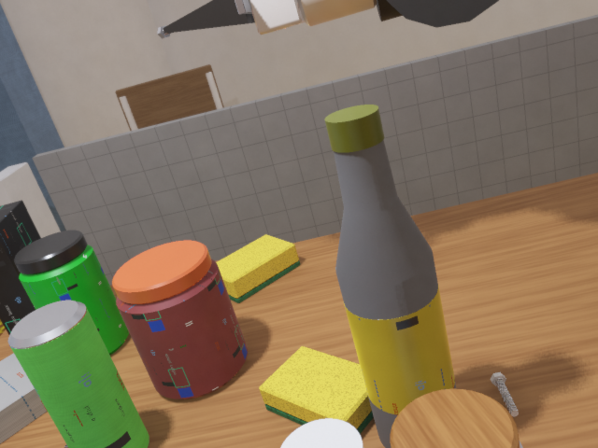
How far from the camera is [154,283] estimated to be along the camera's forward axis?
1.451 ft

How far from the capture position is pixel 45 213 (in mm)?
1972

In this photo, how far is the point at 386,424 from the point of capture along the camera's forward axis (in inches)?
14.37

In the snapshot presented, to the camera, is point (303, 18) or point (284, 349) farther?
point (284, 349)

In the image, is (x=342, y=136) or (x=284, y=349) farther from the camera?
(x=284, y=349)

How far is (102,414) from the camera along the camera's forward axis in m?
0.402

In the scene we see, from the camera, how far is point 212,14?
453 mm

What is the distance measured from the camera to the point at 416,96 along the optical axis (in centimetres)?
83.4

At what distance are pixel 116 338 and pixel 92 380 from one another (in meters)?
0.194

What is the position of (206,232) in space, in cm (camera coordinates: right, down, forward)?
(-15.2, 1.5, 92.7)

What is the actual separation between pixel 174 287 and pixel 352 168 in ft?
0.680

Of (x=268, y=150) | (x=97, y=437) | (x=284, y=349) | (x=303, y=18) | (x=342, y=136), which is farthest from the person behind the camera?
(x=268, y=150)

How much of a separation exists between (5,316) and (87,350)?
0.281 metres

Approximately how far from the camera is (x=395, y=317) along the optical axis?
1.049ft

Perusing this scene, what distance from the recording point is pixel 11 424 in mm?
503

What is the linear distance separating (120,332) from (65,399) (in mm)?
201

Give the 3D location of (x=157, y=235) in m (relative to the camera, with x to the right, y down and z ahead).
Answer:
(-0.234, 0.019, 0.929)

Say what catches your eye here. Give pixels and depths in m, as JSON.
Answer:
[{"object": "sponge", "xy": [257, 266], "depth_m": 0.619}, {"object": "jar", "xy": [180, 319], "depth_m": 0.449}, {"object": "can", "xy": [77, 378], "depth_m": 0.386}]
